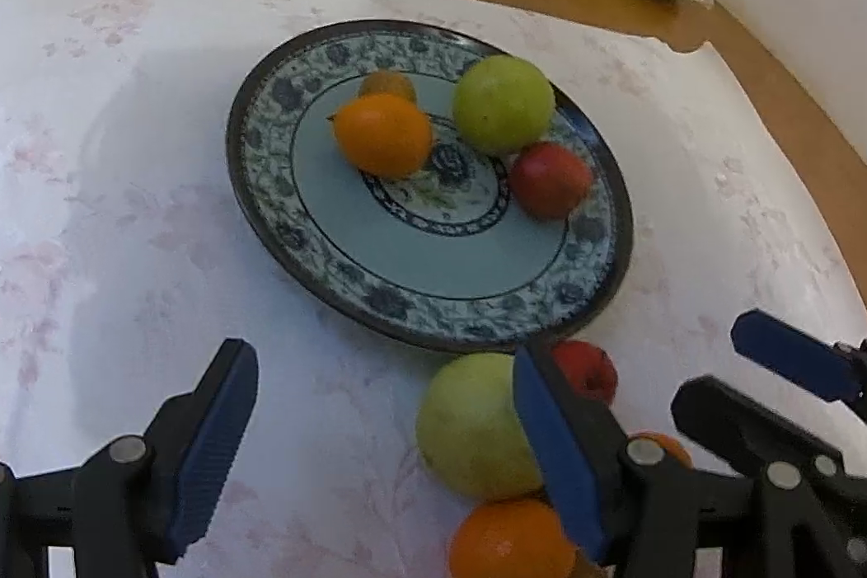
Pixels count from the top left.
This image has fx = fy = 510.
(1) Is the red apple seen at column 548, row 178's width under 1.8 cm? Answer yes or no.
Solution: No.
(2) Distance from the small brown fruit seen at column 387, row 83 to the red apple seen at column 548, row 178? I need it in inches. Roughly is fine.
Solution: Roughly 3 in in a straight line.
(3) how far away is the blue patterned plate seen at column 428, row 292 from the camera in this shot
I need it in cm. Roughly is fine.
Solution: Somewhere near 18 cm.
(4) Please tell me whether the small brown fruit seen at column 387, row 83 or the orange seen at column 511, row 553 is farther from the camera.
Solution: The small brown fruit, I'd say.
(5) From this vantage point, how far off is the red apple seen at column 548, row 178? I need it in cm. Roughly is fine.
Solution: Roughly 19 cm from the viewpoint.
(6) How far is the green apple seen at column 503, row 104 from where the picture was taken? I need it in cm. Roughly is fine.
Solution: It's about 20 cm away.
